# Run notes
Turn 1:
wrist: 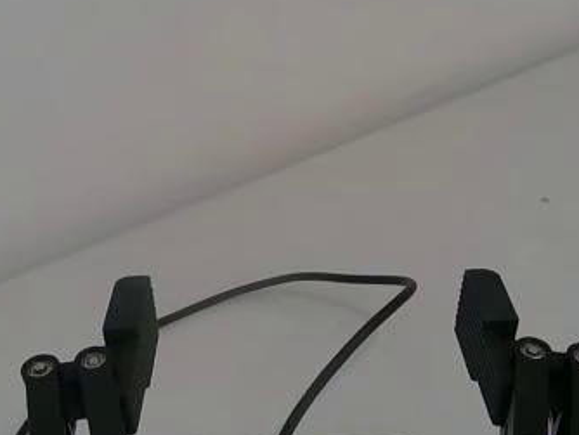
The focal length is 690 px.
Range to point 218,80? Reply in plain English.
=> Along the camera's viewing axis, point 218,80 is 513 mm out.
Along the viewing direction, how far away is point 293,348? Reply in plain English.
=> Measured from the camera, point 293,348 is 373 mm away.
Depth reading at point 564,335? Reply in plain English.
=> Point 564,335 has a depth from the camera of 332 mm.
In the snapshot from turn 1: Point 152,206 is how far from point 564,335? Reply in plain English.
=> Measured point to point, point 564,335 and point 152,206 are 329 mm apart.
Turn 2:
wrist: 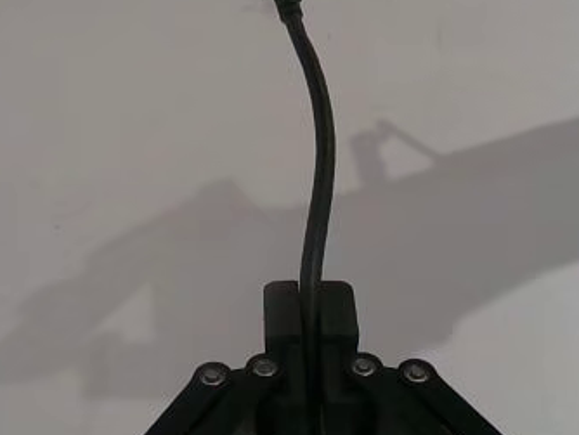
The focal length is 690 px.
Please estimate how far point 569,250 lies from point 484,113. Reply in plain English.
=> The distance of point 569,250 from point 484,113 is about 77 mm.
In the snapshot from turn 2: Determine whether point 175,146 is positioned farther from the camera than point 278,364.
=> Yes.
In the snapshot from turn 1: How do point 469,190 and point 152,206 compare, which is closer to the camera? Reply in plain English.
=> Between point 469,190 and point 152,206, the one closer to the camera is point 469,190.
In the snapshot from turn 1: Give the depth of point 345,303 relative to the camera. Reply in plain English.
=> Point 345,303 has a depth from the camera of 395 mm.
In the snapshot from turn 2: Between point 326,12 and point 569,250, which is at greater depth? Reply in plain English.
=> Seen from the camera, of point 326,12 and point 569,250 the further one is point 326,12.
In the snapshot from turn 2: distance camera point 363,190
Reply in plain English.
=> The estimated depth of point 363,190 from the camera is 295 mm.
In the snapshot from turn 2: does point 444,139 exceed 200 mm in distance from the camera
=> Yes.
